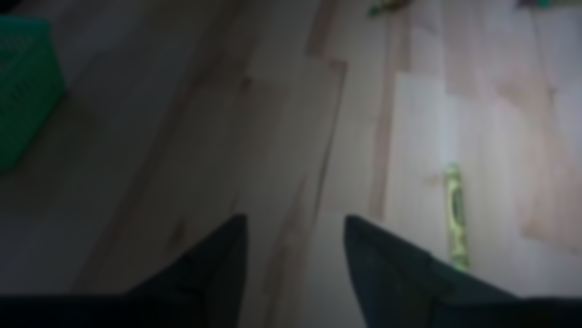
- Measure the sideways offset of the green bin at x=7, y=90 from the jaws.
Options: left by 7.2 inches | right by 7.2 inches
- left by 7.2 inches
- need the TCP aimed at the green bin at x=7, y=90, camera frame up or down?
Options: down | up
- up
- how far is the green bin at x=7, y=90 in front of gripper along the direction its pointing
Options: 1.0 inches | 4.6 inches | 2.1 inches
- 4.6 inches
